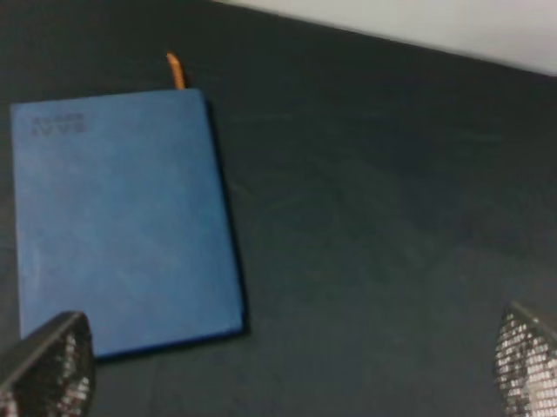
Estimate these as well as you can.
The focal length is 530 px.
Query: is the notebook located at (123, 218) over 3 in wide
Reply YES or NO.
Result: YES.
